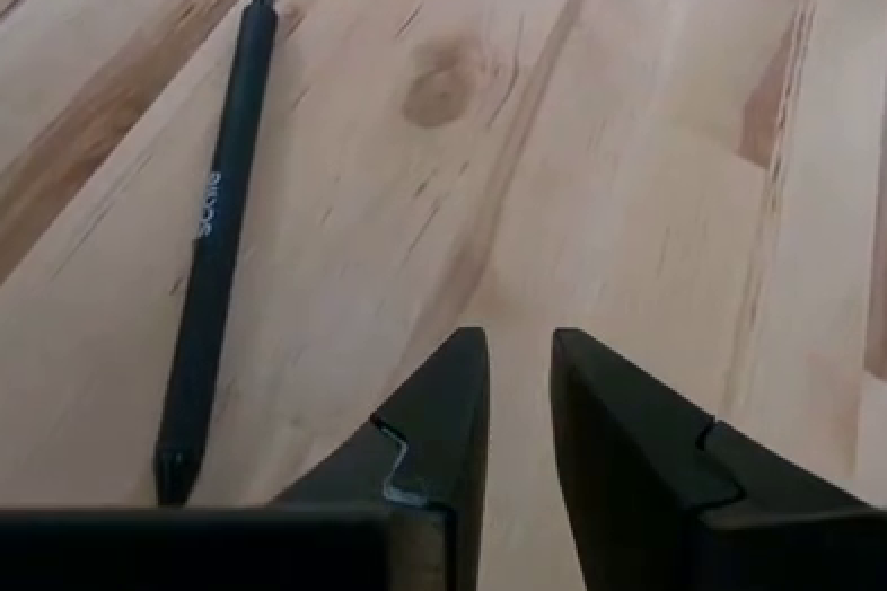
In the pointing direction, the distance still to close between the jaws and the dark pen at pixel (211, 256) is 66 mm.
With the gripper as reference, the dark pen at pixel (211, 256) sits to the left.
